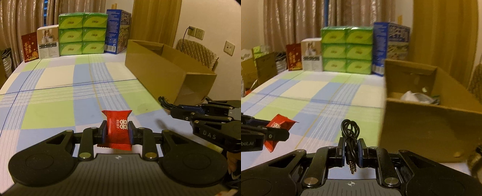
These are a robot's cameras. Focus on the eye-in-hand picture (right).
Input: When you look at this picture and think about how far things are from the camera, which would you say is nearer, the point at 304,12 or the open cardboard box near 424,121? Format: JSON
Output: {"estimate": "open cardboard box near 424,121"}
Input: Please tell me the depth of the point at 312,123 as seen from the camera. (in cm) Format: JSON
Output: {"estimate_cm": 32.8}
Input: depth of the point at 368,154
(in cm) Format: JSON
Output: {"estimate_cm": 9.2}
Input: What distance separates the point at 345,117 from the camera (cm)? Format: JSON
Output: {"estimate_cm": 36.1}
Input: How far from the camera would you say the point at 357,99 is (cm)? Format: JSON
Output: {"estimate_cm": 45.2}
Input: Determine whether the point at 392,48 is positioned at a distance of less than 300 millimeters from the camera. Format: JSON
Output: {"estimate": false}
